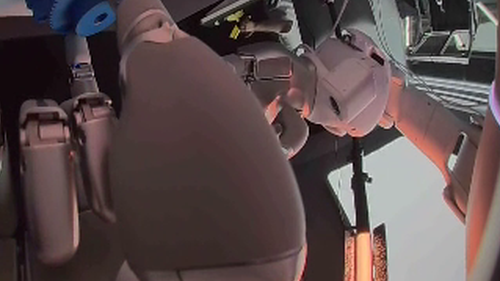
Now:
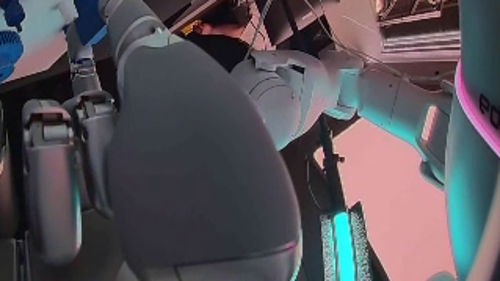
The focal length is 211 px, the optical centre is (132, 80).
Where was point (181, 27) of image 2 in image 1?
[214, 19]
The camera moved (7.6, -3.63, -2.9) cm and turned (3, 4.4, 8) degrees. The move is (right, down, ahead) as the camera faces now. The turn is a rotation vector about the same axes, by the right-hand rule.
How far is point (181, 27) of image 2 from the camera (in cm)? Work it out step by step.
Same point in image 1: (214, 19)
Lens distortion: too large to triangulate
Estimated depth ≈ 161.8 cm
